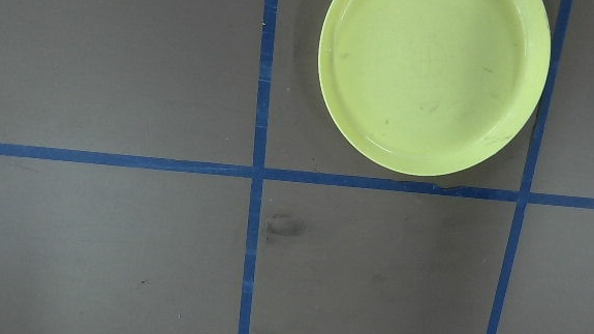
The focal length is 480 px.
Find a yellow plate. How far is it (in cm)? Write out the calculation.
Pixel: (434, 50)
Edge pixels: (318, 57), (549, 57)
Size in pixels = 549 − 318 = 231 px
Real size ≈ 18.5 cm
Distance = focal length × real size ÷ size in pixels = 480 × 18.5 ÷ 231 = 38.4 cm
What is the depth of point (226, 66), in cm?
38.2
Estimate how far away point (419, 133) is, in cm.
40.2
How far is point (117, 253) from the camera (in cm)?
41.6
